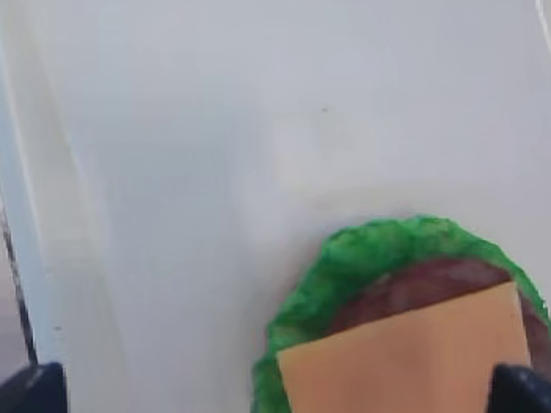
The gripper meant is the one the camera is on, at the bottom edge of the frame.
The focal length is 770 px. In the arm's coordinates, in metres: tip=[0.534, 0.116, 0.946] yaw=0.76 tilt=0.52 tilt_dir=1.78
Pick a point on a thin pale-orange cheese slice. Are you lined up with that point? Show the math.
Thin pale-orange cheese slice: at (388, 393)
Going straight down, the gripper lands at: (145, 322)
Gap right in the picture ~ 0.071 m
Gap up in the picture ~ -0.022 m
Picture right, in the arm's axes = (cos(yaw), sin(yaw)) = (cos(0.76), sin(0.76)) = (0.725, 0.689)
Picture up, in the arm's axes = (-sin(yaw), cos(yaw)) = (-0.689, 0.725)
Move = gap right * picture right + gap up * picture up = 0.071 * (0.725, 0.689) + (-0.022) * (-0.689, 0.725) = (0.067, 0.033) m
New position = tip + move = (0.534, 0.116) + (0.067, 0.033) = (0.601, 0.149) m
Length of the move = sqrt(0.067**2 + 0.033**2) = 0.075 m
Lined up (within 0.02 m)? 0.075 >= 0.02, so no
